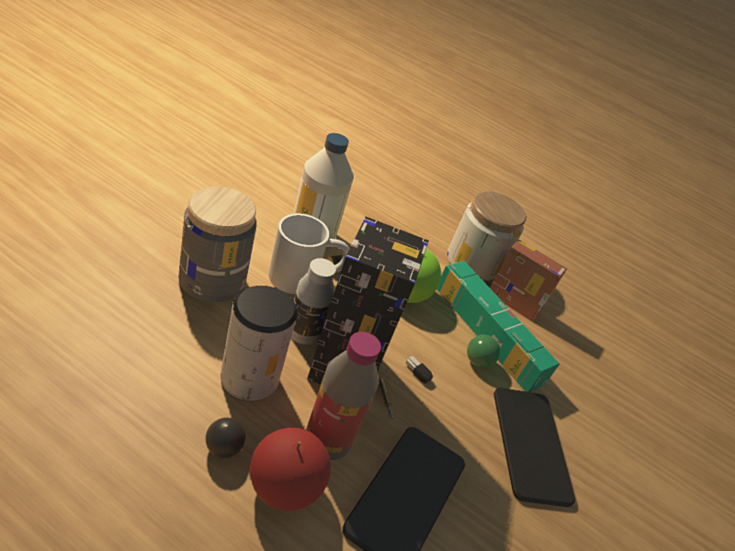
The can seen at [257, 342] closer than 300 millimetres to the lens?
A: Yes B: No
B
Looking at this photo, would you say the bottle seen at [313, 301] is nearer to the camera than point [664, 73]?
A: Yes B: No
A
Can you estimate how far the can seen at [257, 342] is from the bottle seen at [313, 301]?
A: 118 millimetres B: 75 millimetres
A
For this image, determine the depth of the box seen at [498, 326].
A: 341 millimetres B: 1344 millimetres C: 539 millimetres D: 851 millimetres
D
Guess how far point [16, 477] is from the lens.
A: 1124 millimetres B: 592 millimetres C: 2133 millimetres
B
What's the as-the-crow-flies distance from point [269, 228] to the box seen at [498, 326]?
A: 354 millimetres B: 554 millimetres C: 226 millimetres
A
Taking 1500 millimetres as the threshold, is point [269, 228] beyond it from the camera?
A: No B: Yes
A
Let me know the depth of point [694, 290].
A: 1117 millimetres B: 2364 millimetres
A
